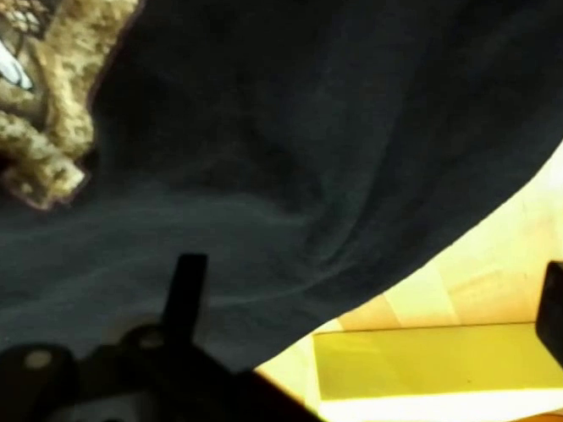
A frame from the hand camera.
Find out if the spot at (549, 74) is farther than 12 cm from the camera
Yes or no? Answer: yes
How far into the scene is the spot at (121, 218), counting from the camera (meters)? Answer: About 0.194 m.
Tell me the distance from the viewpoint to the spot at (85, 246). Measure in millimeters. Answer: Looks like 213 mm.
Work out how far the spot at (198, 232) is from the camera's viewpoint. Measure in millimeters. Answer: About 221 mm.
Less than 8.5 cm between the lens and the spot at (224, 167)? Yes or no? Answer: no
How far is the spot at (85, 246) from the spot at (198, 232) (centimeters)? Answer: It's about 3.9 cm.
